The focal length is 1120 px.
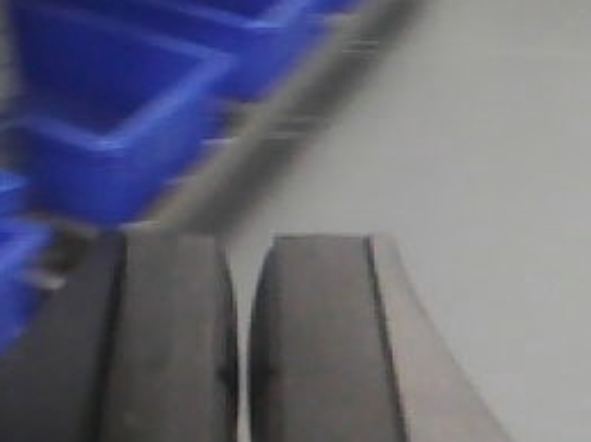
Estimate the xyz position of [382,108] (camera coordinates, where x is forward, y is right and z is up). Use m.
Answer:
(2.467, 0.190, 0.246)

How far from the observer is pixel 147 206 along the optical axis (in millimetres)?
1648

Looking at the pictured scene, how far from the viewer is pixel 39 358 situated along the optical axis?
98 mm

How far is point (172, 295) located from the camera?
109 millimetres

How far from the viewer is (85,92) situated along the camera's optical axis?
1.898 metres

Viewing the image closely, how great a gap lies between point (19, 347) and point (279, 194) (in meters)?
2.058

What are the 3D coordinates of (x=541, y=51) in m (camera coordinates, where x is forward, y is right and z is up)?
(2.690, 0.583, 0.404)

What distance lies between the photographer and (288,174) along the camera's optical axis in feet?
7.324

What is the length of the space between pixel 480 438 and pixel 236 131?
1775 millimetres

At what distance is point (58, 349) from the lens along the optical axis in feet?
0.325

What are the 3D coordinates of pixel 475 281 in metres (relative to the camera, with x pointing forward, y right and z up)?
(1.849, 0.284, -0.092)

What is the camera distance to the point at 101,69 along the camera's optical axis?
1.864 meters

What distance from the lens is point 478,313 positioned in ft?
5.808

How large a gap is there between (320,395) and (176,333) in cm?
1.6

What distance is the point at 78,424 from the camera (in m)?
0.089
